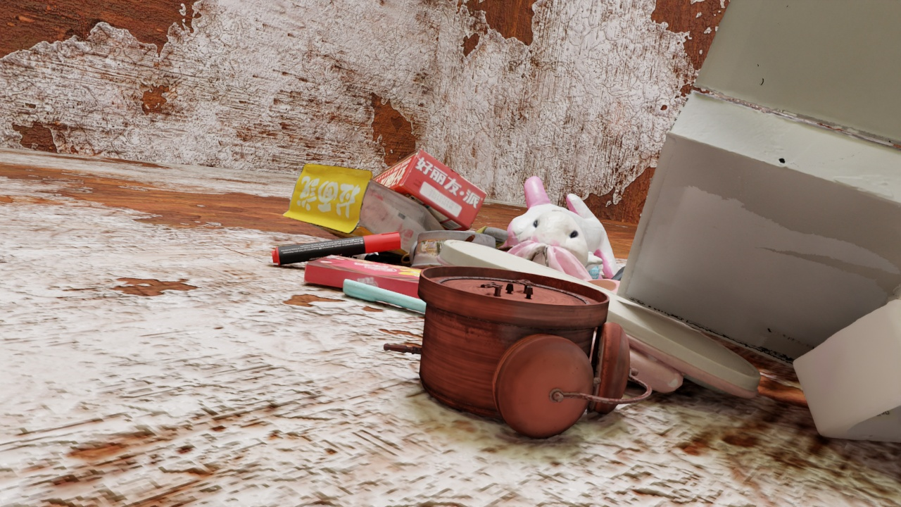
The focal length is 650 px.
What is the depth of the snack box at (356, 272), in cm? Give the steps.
Opposite edges: (304, 269), (418, 282)
Real span across the view ~ 12.1 cm
Apparent span = sqrt((418 - 304)**2 + (282 - 269)**2) = 115 px
Distance = focal length * real span / apparent span = 650 * 12.1 / 115 = 68.4 cm
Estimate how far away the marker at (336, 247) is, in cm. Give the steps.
Opposite edges: (272, 257), (401, 240)
Real span across the view ~ 14.9 cm
Apparent span = sqrt((401 - 272)**2 + (257 - 240)**2) = 130 px
Distance = focal length * real span / apparent span = 650 * 14.9 / 130 = 74.5 cm
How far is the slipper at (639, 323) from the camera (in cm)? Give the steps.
Opposite edges: (452, 241), (746, 396)
Real span across the view ~ 26.5 cm
Apparent span = sqrt((746 - 452)**2 + (396 - 241)**2) = 332 px
Distance = focal length * real span / apparent span = 650 * 26.5 / 332 = 51.9 cm
